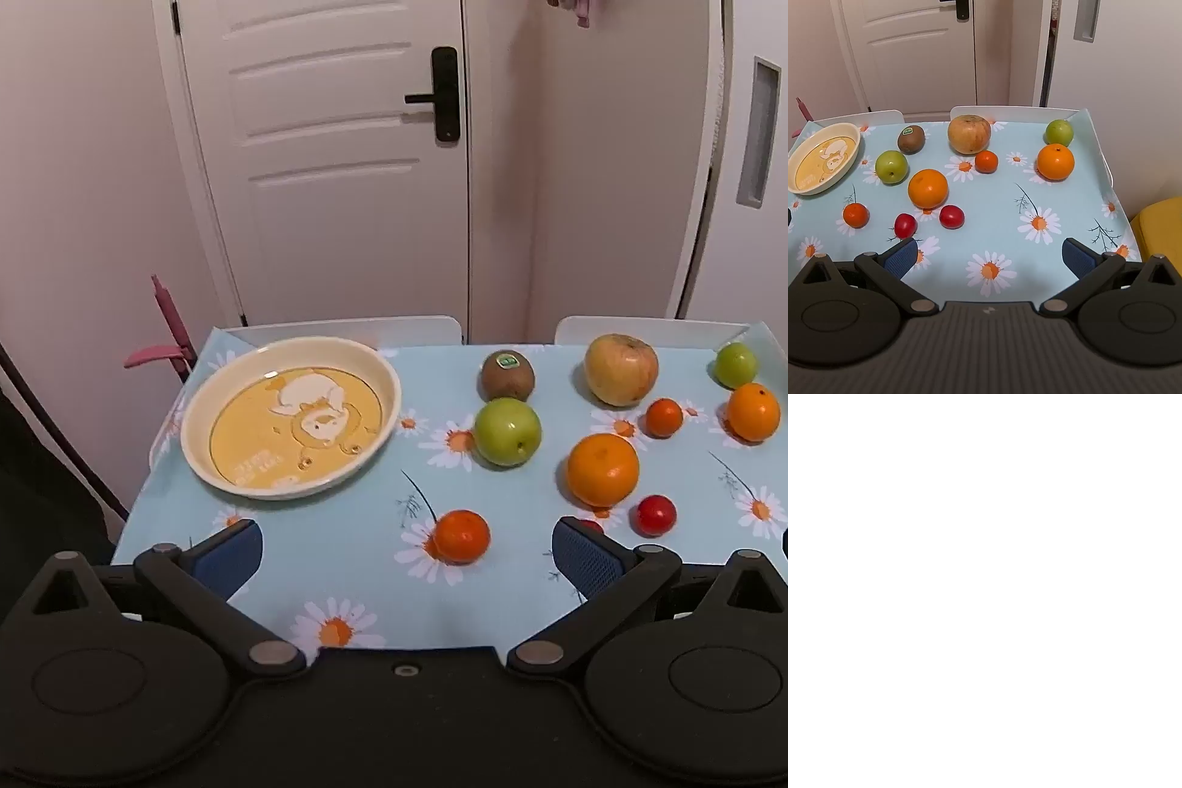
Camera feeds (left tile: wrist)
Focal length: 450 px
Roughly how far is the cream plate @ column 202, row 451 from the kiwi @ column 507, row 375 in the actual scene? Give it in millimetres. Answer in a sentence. From the cream plate @ column 202, row 451 to the kiwi @ column 507, row 375 it is 284mm.
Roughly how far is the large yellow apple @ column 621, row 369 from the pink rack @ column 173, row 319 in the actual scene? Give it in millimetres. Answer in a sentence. From the large yellow apple @ column 621, row 369 to the pink rack @ column 173, row 319 it is 572mm.
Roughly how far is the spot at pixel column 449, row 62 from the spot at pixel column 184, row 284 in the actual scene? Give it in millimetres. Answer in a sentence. From the spot at pixel column 449, row 62 to the spot at pixel column 184, row 284 it is 972mm.
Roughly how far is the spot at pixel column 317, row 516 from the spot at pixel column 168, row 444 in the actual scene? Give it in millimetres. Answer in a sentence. From the spot at pixel column 317, row 516 to the spot at pixel column 168, row 444 it is 153mm.
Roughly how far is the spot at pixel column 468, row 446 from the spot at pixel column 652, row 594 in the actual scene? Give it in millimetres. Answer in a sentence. From the spot at pixel column 468, row 446 to the spot at pixel column 652, row 594 it is 315mm.
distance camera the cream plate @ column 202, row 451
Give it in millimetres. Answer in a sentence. Relative to the camera, the cream plate @ column 202, row 451 sits at a depth of 379mm.
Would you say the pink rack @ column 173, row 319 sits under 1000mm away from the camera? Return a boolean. true
